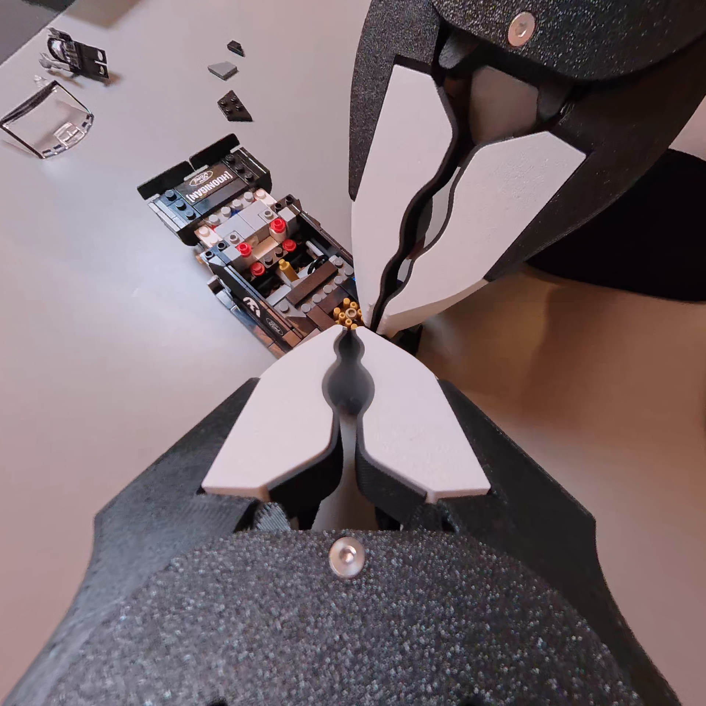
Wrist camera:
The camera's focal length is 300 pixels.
Which is nearest the camera out of the point at (361, 338) and the lego car located at (244, 244)? Answer: I'd say the point at (361, 338).
Which is nearest the camera out of the point at (448, 45) and the black tile located at (209, 187)? Answer: I'd say the point at (448, 45).
Which is nearest the camera out of the point at (542, 43) and the point at (230, 210)? Answer: I'd say the point at (542, 43).
Which is nearest the camera out of the point at (198, 331) and the point at (440, 259)? Answer: I'd say the point at (440, 259).
please estimate depth for the point at (489, 338)
(in centimeters) Answer: The point at (489, 338) sits about 18.8 cm away.
Straight-line distance, the lego car located at (244, 244) to the black tile located at (209, 187) in centimeters? Answer: It comes to 4.1 cm.
Estimate the real-world distance between the point at (489, 338) and the point at (448, 45). (in centimeters) Answer: Close to 14.3 cm.
